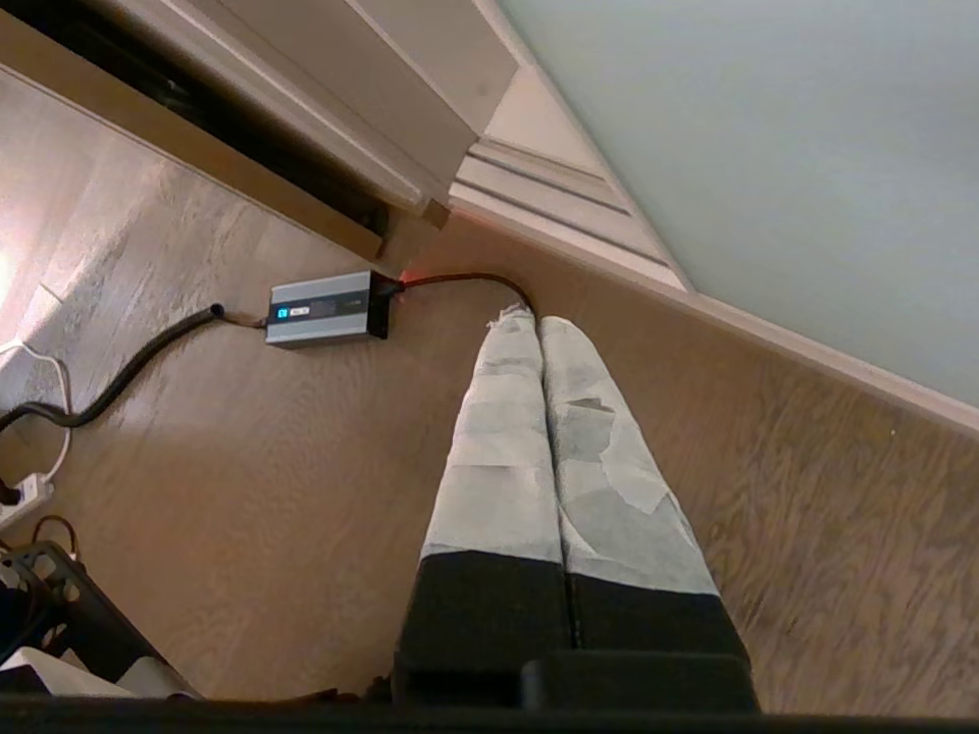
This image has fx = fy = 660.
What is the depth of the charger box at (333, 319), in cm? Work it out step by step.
True size ~ 11.4 cm
Opposite edges: (329, 277), (336, 343)
Size in pixels = sqrt((336 - 329)**2 + (343 - 277)**2) = 66 px
Depth = focal length * true size / size in pixels = 660 * 11.4 / 66 = 114.0 cm
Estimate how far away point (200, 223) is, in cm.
137.1
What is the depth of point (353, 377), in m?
1.088
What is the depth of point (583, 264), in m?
0.898
